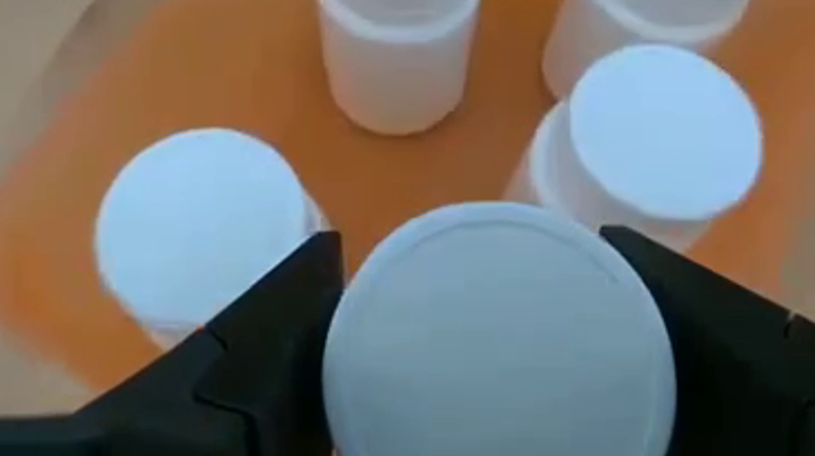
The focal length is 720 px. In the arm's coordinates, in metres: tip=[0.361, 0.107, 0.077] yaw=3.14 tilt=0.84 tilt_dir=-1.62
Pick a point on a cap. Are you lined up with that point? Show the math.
Cap: pixel (502, 354)
Going straight down, the gripper lands at: (464, 253)
Gap right in the picture ≈ -0.001 m
Gap up in the picture ≈ -0.021 m
Picture right, in the arm's axes = (cos(yaw), sin(yaw)) = (cos(3.14), sin(3.14)) = (-1.000, 0.002)
Picture up, in the arm's axes = (-sin(yaw), cos(yaw)) = (-0.002, -1.000)
Move = gap right × picture right + gap up × picture up = -0.001 × (-1.000, 0.002) + (-0.021) × (-0.002, -1.000) = (0.001, 0.021) m
Target = tip + move = (0.361, 0.107) + (0.001, 0.021) = (0.362, 0.128) m
Distance to move = √(0.001² + 0.021²) = 0.021 m
Lined up (within 0.02 m)? 0.021 ≥ 0.02, so no
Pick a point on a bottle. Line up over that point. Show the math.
Bottle: pixel (203, 232)
Going straight down, the gripper lands at: (464, 253)
Gap right in the picture ≈ -0.043 m
Gap up in the picture ≈ 0.007 m
Picture right, in the arm's axes = (cos(yaw), sin(yaw)) = (cos(3.14), sin(3.14)) = (-1.000, 0.002)
Picture up, in the arm's axes = (-sin(yaw), cos(yaw)) = (-0.002, -1.000)
Move = gap right × picture right + gap up × picture up = -0.043 × (-1.000, 0.002) + 0.007 × (-0.002, -1.000) = (0.043, -0.007) m
Target = tip + move = (0.361, 0.107) + (0.043, -0.007) = (0.404, 0.100) m
Distance to move = √(0.043² + (-0.007)²) = 0.044 m
Lined up before moving (within 0.02 m)? 0.044 ≥ 0.02, so no
